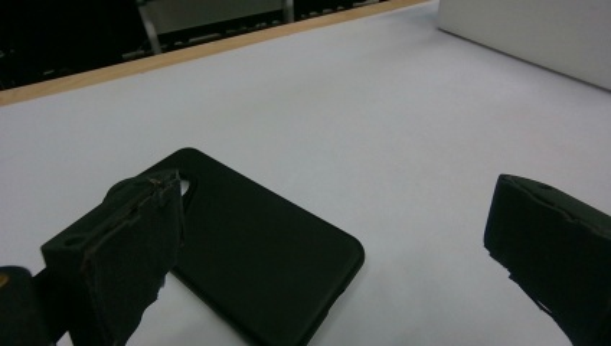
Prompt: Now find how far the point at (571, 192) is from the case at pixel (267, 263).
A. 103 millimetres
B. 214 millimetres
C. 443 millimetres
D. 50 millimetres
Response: B. 214 millimetres

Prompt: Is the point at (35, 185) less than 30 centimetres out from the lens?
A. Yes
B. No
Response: A. Yes

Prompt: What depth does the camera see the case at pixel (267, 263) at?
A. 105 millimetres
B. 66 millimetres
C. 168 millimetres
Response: C. 168 millimetres

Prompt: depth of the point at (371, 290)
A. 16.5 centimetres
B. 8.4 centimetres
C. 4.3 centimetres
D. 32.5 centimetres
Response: A. 16.5 centimetres

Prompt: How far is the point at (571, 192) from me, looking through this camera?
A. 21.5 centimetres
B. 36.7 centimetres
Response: A. 21.5 centimetres

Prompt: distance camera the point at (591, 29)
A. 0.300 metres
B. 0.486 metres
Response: A. 0.300 metres

